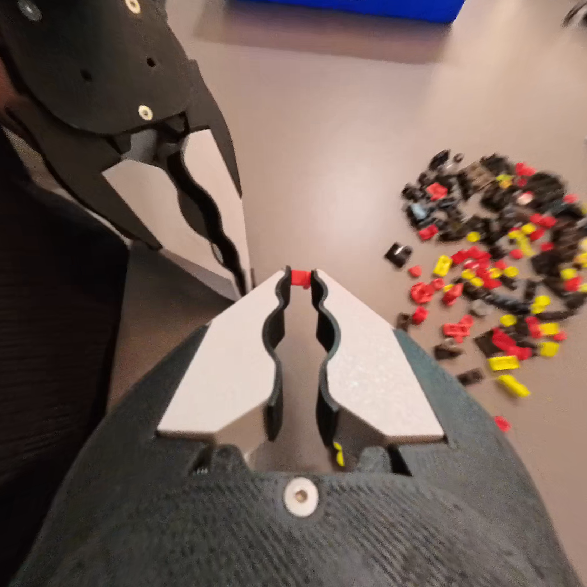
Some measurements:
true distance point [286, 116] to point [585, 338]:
30.5 cm
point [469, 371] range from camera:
18.7 cm
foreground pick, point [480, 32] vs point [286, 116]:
Point [286, 116]
